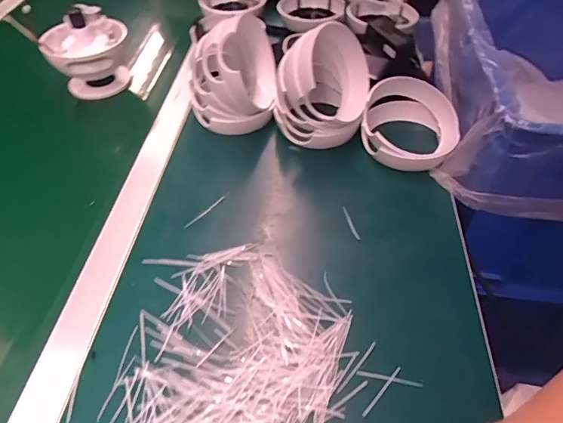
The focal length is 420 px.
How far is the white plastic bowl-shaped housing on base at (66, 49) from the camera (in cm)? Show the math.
Endpoints: (0, 20), (118, 20)
Physical size: about 17.8 cm
Size in the image = 118 - 0 = 118 px
Depth = focal length * physical size / size in the image = 420 * 17.8 / 118 = 63.4 cm
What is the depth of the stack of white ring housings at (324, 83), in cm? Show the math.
Endpoints: (325, 22), (324, 149)
Physical size: about 16.0 cm
Size in the image = sqrt((325 - 324)^2 + (149 - 22)^2) = 127 px
Depth = focal length * physical size / size in the image = 420 * 16.0 / 127 = 52.9 cm
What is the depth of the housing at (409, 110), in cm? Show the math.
Endpoints: (361, 123), (458, 123)
Physical size: about 12.2 cm
Size in the image = 458 - 361 = 97 px
Depth = focal length * physical size / size in the image = 420 * 12.2 / 97 = 52.8 cm
